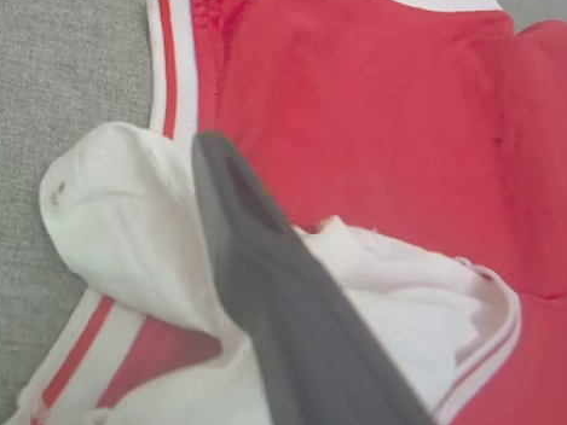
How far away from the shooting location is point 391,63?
0.266m

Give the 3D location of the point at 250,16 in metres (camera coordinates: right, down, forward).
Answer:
(-0.010, -0.071, 0.213)

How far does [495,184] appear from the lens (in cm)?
27.0

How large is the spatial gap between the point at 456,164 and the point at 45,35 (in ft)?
0.555

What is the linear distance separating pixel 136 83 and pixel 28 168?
0.052 meters

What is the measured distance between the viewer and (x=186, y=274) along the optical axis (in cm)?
14.8

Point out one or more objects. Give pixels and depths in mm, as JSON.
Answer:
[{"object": "garment", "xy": [482, 175], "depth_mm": 269}]

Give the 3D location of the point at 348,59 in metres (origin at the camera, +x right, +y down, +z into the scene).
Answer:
(0.026, -0.062, 0.251)

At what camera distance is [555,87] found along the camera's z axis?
28.7 centimetres

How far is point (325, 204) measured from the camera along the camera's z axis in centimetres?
21.4

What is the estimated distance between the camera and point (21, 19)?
0.178m

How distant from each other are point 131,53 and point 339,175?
0.085 meters

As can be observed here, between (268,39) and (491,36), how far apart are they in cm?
12.5

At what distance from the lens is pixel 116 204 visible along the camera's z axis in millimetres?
151

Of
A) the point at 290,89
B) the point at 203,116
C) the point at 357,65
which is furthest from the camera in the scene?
the point at 357,65

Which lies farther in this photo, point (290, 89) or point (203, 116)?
point (290, 89)

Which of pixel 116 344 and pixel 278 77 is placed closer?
pixel 116 344

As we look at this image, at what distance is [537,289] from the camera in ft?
0.831
